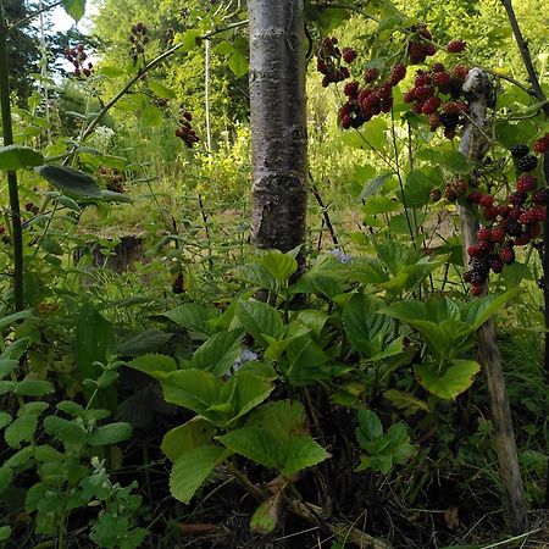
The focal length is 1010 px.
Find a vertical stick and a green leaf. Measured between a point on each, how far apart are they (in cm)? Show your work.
Vertical stick: at (488, 328), depth ≈ 151.9 cm
Green leaf: at (70, 181), depth ≈ 147.6 cm
Difference in the image plane ≈ 65.8 cm
Depth difference = 151.9 - 147.6 = 4.3 cm
Total distance = √(difference in the image plane² + depth difference²) = √(65.8² + 4.3²) = 65.9 cm
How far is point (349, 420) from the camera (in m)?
1.548
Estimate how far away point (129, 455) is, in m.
1.652
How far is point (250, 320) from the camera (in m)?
1.445
